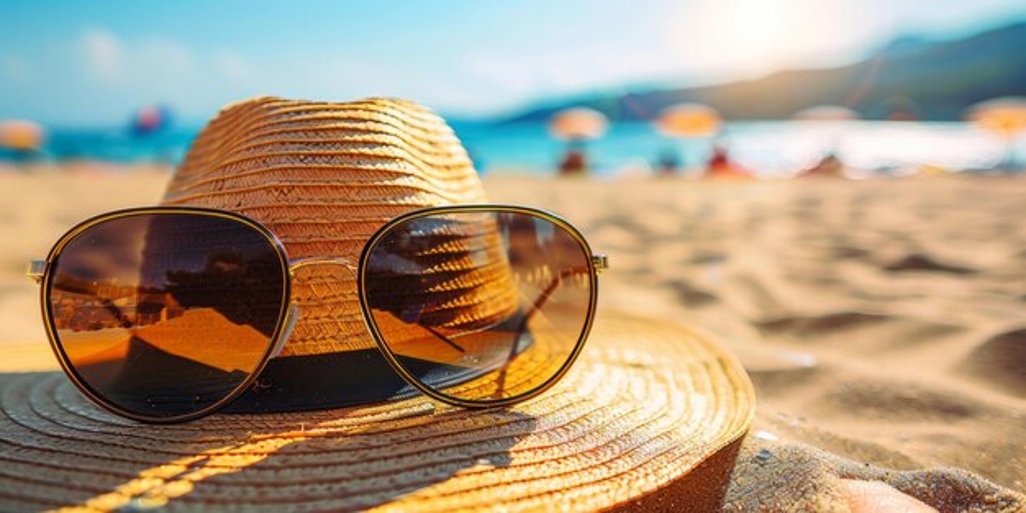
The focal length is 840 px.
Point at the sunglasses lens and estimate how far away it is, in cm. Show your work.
Location: (166, 308)
Endpoints: (51, 328), (286, 289)
Apparent span = √((286 - 51)² + (328 - 289)²) = 238 px
Actual span ≈ 6.5 cm
Depth = focal length · actual span / apparent span = 840 · 6.5 / 238 = 22.9 cm
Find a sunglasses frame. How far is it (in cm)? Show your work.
Location: (287, 304)
Endpoints: (41, 308), (597, 294)
Apparent span = √((597 - 41)² + (308 - 294)²) = 556 px
Actual span ≈ 14.7 cm
Depth = focal length · actual span / apparent span = 840 · 14.7 / 556 = 22.2 cm
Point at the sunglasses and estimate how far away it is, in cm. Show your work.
Location: (240, 304)
Endpoints: (43, 313), (594, 299)
Apparent span = √((594 - 43)² + (313 - 299)²) = 551 px
Actual span ≈ 15.4 cm
Depth = focal length · actual span / apparent span = 840 · 15.4 / 551 = 23.5 cm
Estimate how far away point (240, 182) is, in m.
0.244
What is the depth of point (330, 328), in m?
0.235
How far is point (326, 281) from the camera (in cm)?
23.6
